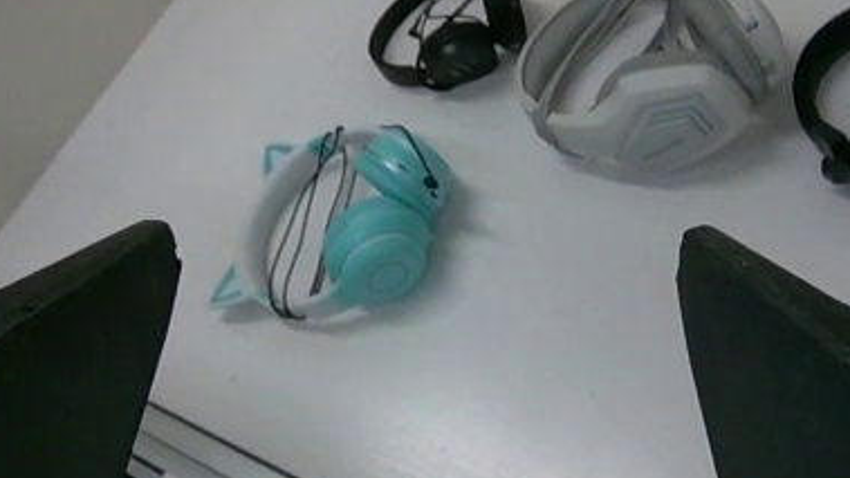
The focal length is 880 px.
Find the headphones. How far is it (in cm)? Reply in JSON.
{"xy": [678, 99], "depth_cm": 62.9}
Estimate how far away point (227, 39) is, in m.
1.015
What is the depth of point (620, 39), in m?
0.788
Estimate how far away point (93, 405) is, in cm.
11.6
